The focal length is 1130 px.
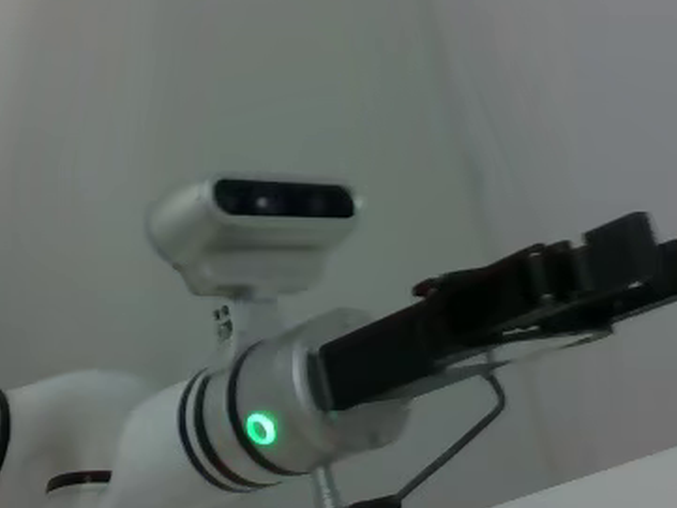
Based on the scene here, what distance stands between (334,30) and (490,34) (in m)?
0.129

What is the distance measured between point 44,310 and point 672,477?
0.504m

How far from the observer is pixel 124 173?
0.924 meters

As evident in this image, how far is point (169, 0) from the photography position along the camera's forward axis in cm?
90.9

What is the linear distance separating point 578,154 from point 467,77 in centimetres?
17.9

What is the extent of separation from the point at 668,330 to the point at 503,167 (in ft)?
0.827

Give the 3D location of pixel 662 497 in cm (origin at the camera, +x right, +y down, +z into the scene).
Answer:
(20.5, 15.4, 71.6)

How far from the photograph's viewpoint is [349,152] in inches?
37.92

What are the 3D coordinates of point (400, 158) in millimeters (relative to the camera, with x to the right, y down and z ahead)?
(53, -82, 975)

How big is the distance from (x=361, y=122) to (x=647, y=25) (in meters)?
0.333

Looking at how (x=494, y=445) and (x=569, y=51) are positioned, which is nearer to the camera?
(x=569, y=51)

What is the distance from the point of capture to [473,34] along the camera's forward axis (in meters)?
0.944

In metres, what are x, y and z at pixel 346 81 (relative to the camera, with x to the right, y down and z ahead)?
(0.006, -0.145, 0.952)

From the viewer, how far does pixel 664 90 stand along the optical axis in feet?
2.204

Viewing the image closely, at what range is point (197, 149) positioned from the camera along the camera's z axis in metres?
0.934

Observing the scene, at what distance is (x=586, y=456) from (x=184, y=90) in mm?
454

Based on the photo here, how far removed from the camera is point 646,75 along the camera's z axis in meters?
0.687

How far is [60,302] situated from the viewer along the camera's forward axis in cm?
93.0

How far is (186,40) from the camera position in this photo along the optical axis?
3.008 feet
